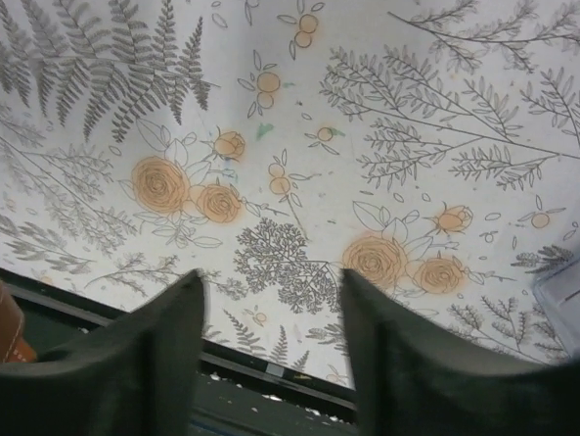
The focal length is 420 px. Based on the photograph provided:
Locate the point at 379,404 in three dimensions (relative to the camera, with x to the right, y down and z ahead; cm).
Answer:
(2.1, 4.4, 10.0)

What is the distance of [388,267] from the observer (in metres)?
0.272

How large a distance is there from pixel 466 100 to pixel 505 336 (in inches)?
6.18

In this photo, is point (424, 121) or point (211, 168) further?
point (211, 168)

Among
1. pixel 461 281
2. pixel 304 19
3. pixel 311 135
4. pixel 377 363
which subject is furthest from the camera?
pixel 461 281

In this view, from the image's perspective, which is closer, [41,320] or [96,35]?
[96,35]

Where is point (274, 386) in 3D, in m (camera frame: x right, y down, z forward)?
(-0.012, 0.134, 0.333)

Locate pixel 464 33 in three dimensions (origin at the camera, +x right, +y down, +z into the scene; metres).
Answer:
(0.086, -0.091, 0.213)

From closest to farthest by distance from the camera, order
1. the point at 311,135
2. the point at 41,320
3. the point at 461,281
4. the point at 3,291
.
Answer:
the point at 3,291
the point at 311,135
the point at 461,281
the point at 41,320

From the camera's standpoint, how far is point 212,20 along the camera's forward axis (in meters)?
0.228

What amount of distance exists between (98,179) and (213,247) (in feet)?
0.295

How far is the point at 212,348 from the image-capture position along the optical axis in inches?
12.89

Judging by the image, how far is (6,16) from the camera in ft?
0.804

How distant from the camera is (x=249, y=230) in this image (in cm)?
27.7

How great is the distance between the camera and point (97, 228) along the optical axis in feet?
0.972

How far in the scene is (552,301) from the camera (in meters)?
0.244

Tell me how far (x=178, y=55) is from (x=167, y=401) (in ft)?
0.650

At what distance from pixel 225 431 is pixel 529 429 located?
1.182 ft

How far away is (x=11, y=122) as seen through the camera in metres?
0.273

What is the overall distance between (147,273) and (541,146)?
262 millimetres

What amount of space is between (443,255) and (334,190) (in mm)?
79

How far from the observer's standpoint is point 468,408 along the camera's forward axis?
54 millimetres

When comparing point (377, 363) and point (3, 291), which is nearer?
point (377, 363)
